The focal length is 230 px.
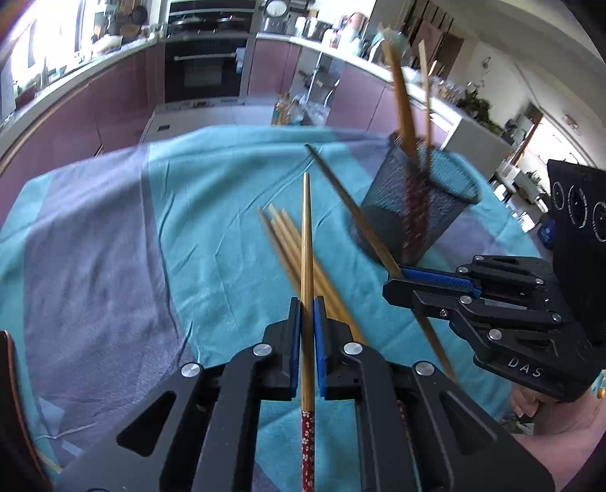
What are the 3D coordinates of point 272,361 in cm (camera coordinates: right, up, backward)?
(-1.1, -4.1, -7.5)

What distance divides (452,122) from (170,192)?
816mm

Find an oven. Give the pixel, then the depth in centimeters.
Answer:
[204, 71], 157.4 centimeters

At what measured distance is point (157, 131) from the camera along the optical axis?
1491 millimetres

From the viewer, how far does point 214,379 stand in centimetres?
6.6

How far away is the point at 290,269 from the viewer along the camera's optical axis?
17.2cm

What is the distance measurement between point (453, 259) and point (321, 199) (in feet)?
0.54

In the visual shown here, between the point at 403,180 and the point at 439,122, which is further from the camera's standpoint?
the point at 439,122

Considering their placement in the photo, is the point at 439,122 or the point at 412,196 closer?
the point at 412,196

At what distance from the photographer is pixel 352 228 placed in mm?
208

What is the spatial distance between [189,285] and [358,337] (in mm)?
123

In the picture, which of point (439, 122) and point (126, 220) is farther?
point (439, 122)

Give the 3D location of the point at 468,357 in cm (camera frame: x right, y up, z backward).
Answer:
(14.6, -10.0, -15.2)

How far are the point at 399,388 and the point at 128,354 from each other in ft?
0.50

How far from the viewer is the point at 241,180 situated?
0.22 metres

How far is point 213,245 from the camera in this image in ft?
0.56

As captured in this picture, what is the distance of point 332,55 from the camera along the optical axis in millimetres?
1091

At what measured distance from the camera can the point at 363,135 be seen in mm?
348
